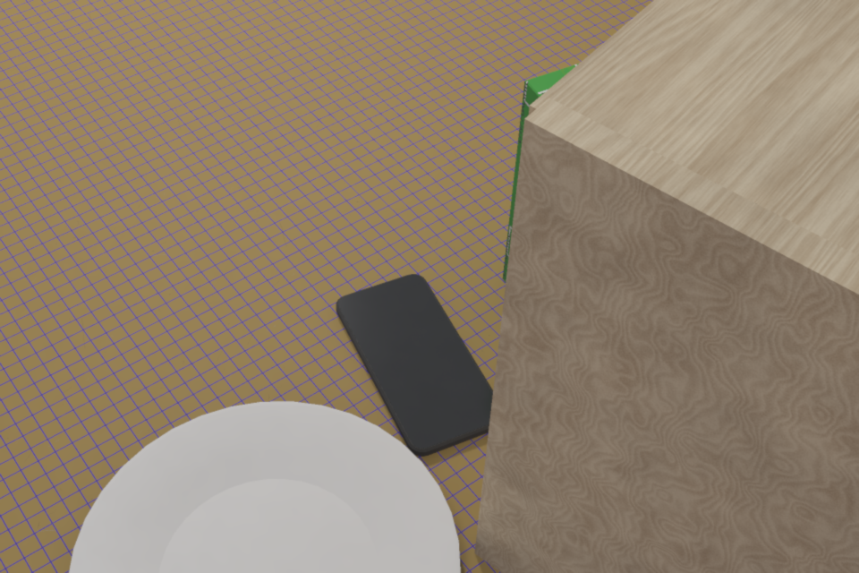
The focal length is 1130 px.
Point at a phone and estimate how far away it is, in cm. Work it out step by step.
Position in the image: (418, 363)
Opposite edges: (375, 385), (462, 339)
Size in pixels = √((462 - 375)² + (385 - 339)²) = 98 px
True size ≈ 7.1 cm
Depth = focal length × true size / size in pixels = 1130 × 7.1 / 98 = 81.9 cm
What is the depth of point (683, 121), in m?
0.435
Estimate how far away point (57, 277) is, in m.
0.830
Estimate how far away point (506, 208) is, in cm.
89.0
